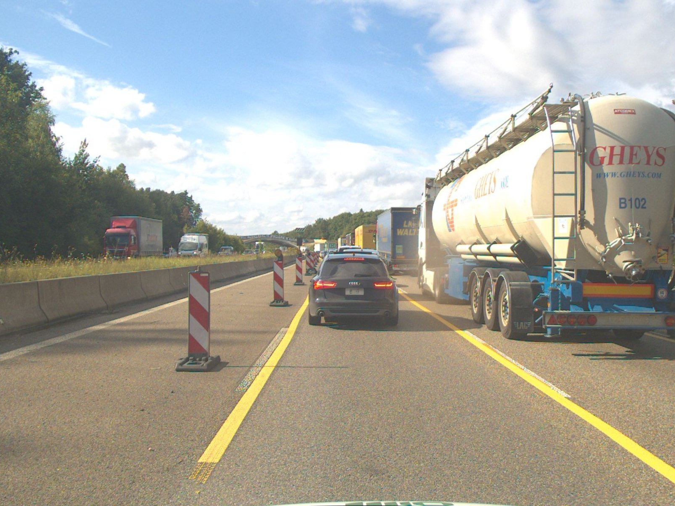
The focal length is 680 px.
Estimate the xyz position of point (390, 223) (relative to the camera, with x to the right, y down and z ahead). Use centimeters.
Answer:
(319, -172, 4118)

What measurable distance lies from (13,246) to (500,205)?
56202mm

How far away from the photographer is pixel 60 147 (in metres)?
71.9

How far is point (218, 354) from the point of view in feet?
32.8

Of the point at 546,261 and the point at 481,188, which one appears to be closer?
the point at 546,261

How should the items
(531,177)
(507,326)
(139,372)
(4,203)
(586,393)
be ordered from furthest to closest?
1. (4,203)
2. (507,326)
3. (531,177)
4. (139,372)
5. (586,393)

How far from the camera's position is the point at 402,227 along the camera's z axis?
41.1 metres

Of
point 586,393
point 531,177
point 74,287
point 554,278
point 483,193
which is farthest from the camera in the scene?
point 74,287

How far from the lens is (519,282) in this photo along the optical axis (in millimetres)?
11495

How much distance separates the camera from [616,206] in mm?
9479

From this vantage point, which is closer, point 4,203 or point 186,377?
point 186,377

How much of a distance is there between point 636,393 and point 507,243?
20.7 feet

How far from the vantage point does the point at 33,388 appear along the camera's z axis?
25.0 ft

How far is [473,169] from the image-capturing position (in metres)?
16.8

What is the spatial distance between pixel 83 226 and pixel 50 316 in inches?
2382

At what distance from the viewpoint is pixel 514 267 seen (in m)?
13.6

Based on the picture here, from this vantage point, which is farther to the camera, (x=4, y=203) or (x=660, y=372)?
(x=4, y=203)

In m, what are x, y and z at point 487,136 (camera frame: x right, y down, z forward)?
(3.06, -2.26, 13.73)

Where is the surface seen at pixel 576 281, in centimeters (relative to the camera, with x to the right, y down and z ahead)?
(344, 39, 968)

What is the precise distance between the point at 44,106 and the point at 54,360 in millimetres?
62182

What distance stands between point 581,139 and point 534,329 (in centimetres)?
326

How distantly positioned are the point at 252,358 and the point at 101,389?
2.36 metres

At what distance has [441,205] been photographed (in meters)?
19.9
